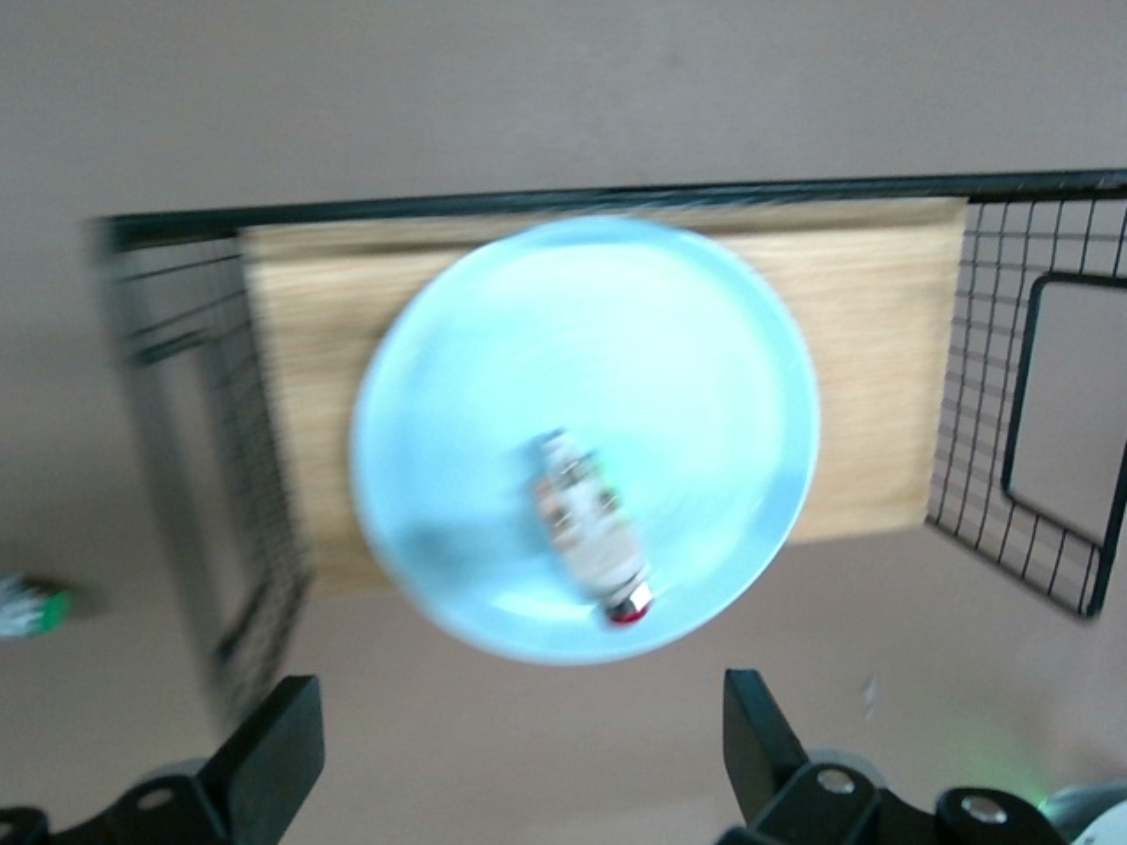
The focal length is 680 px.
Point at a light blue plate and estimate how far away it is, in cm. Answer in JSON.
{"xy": [620, 333], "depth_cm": 28.1}
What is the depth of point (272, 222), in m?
0.242
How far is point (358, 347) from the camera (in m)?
0.264
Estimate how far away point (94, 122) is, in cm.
36.1
